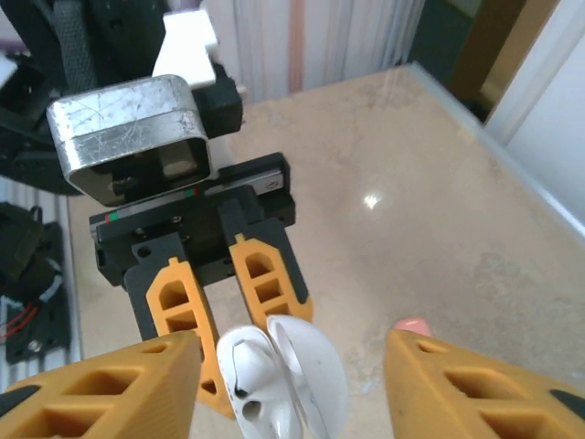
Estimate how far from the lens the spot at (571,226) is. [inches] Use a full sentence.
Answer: From where the picture was taken, the spot at (571,226) is about 21.8 in away.
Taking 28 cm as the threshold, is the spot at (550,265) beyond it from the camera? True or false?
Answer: true
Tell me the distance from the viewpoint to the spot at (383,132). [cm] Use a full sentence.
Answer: Seen from the camera, the spot at (383,132) lies at a depth of 66.8 cm.
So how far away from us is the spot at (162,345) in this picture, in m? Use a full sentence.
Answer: In camera coordinates, the spot at (162,345) has a depth of 0.083 m.
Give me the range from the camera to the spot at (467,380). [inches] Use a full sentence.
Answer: The range from the camera to the spot at (467,380) is 2.8 in.
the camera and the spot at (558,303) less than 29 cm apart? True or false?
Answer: false
